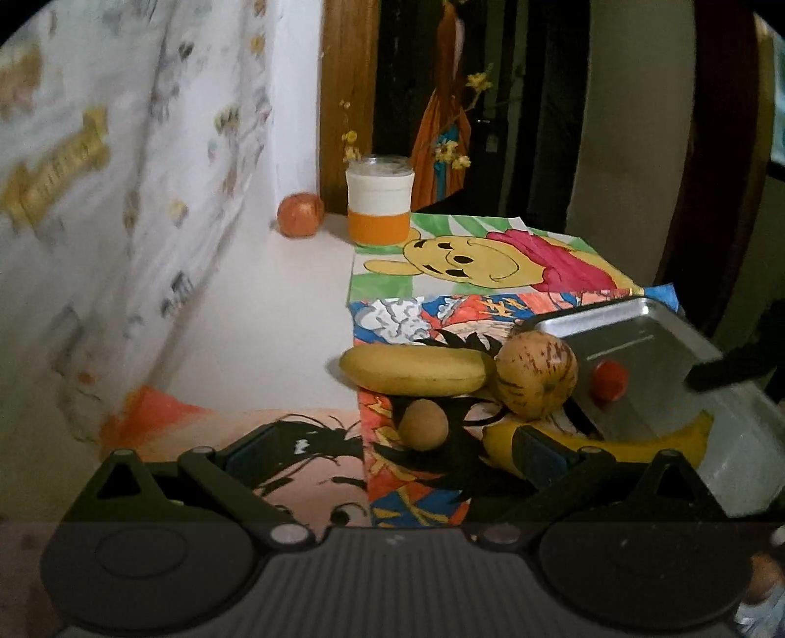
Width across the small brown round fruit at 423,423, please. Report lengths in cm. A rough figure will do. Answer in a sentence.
The real-world width of the small brown round fruit at 423,423 is close to 3 centimeters.
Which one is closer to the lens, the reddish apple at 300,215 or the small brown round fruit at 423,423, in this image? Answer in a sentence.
Comparing the reddish apple at 300,215 with the small brown round fruit at 423,423, the nearer to the camera is the small brown round fruit.
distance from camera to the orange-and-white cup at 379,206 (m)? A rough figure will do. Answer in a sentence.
The orange-and-white cup at 379,206 has a depth from the camera of 0.41 meters.
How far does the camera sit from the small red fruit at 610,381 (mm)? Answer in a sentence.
The small red fruit at 610,381 lies at roughly 223 millimeters from the camera.
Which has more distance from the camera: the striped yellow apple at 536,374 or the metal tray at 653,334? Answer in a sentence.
When the metal tray at 653,334 and the striped yellow apple at 536,374 are compared by camera distance, the farther is the metal tray.
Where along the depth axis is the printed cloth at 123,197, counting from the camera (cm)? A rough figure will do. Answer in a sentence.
Measured from the camera, the printed cloth at 123,197 is 13 centimeters away.
